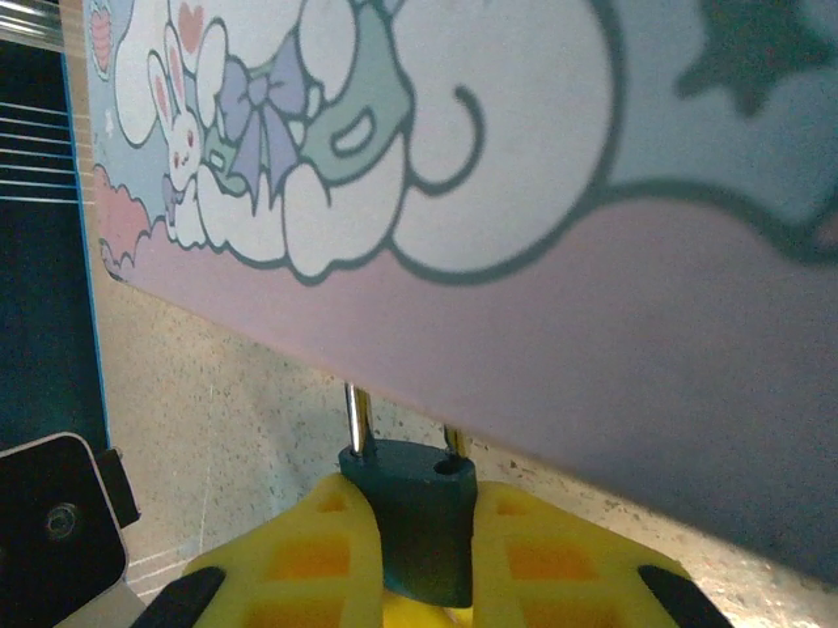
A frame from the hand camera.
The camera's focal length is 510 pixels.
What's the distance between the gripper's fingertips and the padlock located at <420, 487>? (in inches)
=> 0.6 inches.
